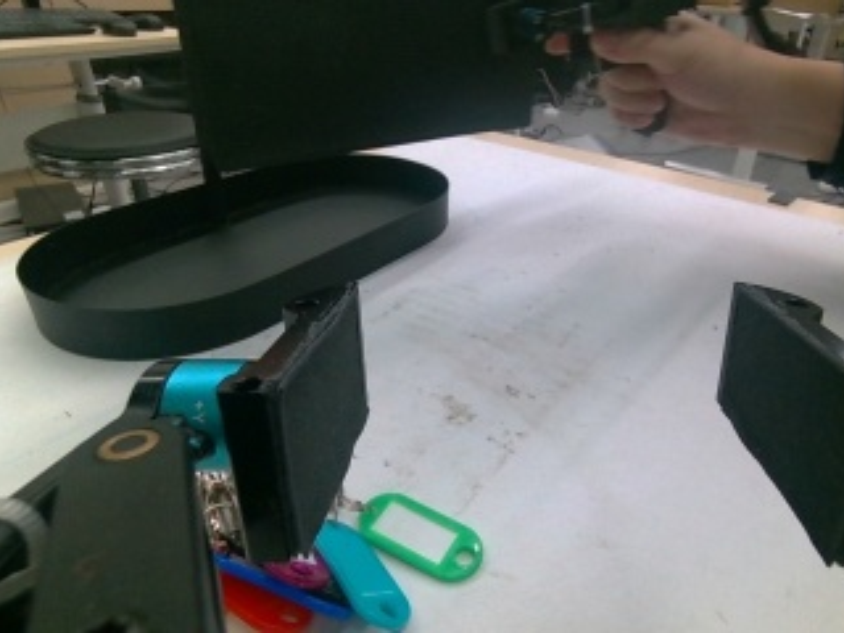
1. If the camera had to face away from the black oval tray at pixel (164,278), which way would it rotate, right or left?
right
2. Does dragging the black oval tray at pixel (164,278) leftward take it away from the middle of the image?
yes
